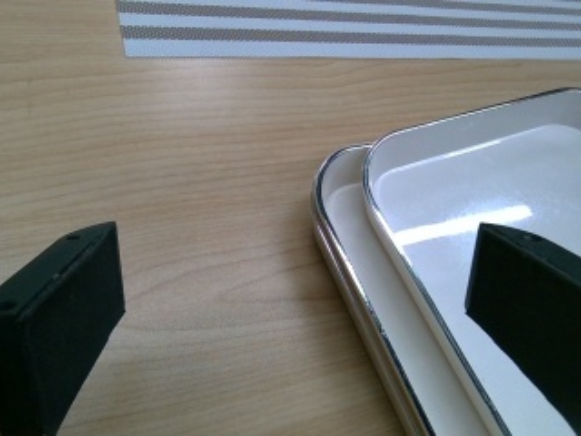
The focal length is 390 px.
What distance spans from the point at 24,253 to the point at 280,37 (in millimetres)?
186

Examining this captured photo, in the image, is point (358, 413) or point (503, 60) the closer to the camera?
point (358, 413)

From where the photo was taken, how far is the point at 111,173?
156 millimetres

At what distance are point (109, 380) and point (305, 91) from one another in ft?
0.56

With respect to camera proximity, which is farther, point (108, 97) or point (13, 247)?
point (108, 97)

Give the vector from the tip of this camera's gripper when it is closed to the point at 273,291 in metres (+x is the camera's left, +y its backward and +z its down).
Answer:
(0.008, -0.037, 0.022)

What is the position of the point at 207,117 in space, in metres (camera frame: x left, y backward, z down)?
(0.040, -0.188, -0.049)

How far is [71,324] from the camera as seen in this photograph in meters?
0.07

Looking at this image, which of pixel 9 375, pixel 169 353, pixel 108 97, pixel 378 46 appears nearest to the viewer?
pixel 9 375

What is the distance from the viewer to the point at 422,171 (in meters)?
0.20

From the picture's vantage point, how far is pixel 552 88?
0.30m

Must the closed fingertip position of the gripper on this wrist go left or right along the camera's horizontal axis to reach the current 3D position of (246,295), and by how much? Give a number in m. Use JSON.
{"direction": "left", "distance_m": 0.018}

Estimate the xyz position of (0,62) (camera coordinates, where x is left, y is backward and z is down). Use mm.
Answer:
(133, -169, -72)

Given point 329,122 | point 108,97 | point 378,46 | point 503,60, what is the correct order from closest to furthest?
point 108,97
point 329,122
point 378,46
point 503,60

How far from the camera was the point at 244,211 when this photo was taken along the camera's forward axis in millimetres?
165

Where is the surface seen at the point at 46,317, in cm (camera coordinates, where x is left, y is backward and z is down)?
(4.0, -6.1, 1.6)

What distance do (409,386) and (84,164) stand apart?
0.14m

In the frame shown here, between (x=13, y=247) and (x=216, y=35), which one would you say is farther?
(x=216, y=35)

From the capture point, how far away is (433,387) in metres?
0.14

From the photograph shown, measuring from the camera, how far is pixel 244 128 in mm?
191

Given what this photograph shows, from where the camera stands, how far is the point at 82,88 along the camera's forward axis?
17.5 centimetres

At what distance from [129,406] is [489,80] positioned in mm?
293

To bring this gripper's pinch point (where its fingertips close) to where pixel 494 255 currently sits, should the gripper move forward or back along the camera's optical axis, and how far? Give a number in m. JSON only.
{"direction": "back", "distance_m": 0.023}

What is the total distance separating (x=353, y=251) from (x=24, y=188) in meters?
0.13

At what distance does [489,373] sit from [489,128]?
0.399 feet

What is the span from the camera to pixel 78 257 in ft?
0.24

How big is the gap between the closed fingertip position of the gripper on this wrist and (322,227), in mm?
41
